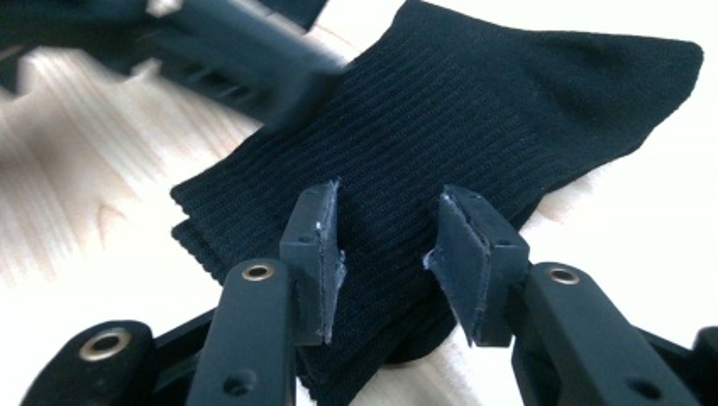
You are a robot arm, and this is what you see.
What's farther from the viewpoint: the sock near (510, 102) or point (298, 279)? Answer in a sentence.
Given the sock near (510, 102) and point (298, 279), the farther one from the lens is the sock near (510, 102).
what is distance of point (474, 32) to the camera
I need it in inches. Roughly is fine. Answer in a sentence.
From the lens, point (474, 32) is about 5 in away.
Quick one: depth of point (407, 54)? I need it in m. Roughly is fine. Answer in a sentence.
Measured from the camera, point (407, 54) is 0.13 m away.
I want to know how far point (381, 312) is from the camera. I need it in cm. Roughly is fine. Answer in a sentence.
Point (381, 312) lies at roughly 9 cm from the camera.
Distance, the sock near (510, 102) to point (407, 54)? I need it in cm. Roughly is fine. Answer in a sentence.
The vector from the sock near (510, 102) to point (407, 54) has a length of 4 cm.
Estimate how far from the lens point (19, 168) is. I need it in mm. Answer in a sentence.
Seen from the camera, point (19, 168) lies at a depth of 152 mm.
